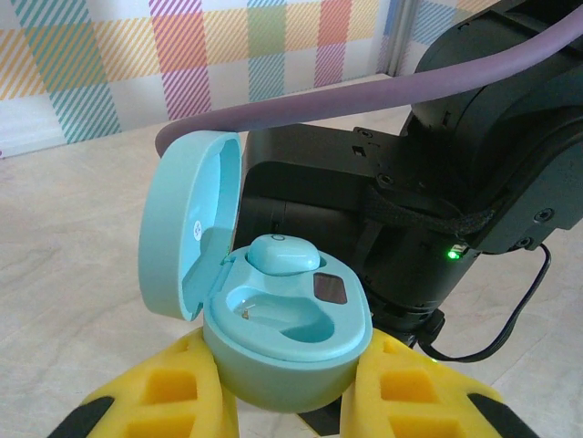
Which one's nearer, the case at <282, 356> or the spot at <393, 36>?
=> The case at <282, 356> is closest.
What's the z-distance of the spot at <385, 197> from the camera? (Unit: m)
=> 0.139 meters, roughly.
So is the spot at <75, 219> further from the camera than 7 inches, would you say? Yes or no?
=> yes
